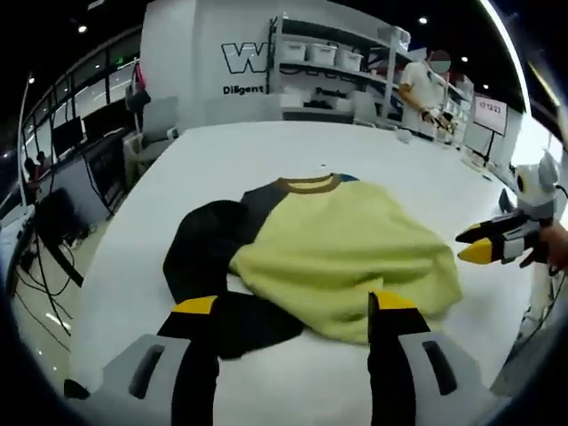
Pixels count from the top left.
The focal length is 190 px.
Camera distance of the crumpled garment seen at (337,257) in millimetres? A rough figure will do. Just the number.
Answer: 208
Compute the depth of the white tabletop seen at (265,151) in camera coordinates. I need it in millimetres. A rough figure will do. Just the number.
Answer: 520
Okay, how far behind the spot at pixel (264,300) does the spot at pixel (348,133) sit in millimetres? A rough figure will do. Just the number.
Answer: 616
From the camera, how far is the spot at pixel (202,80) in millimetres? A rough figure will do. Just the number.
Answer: 1782
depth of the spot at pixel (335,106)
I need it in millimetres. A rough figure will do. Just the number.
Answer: 2050
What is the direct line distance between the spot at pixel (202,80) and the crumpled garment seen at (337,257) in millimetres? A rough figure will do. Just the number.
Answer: 2615
